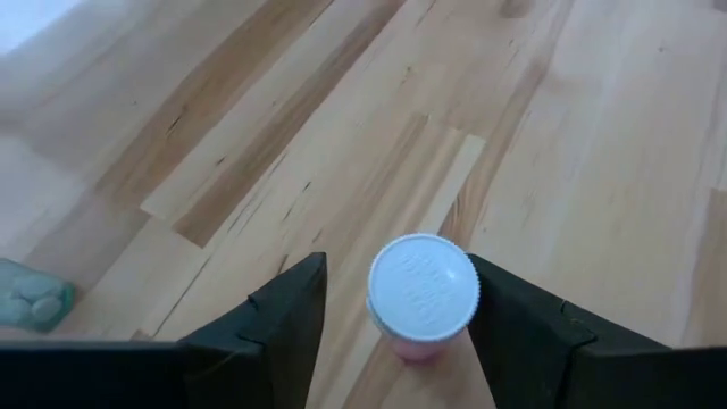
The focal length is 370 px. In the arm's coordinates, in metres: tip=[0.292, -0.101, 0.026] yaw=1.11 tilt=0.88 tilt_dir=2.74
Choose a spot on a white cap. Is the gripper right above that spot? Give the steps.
White cap: at (423, 300)
Where the gripper would land: (399, 271)
Offset right in the picture: about 0.005 m
Offset up in the picture: about -0.014 m
Picture right, in the arm's axes = (cos(yaw), sin(yaw)) = (cos(1.11), sin(1.11)) = (0.445, 0.896)
Picture up, in the arm's axes = (-sin(yaw), cos(yaw)) = (-0.896, 0.445)
Move = offset right * picture right + offset up * picture up = 0.005 * (0.445, 0.896) + (-0.014) * (-0.896, 0.445) = (0.015, -0.002) m
Goal = tip + move = (0.292, -0.101) + (0.015, -0.002) = (0.307, -0.103) m
Length of the move = sqrt(0.015^2 + (-0.002)^2) = 0.015 m
Lined up (within 0.02 m)? 0.015 < 0.02, so yes
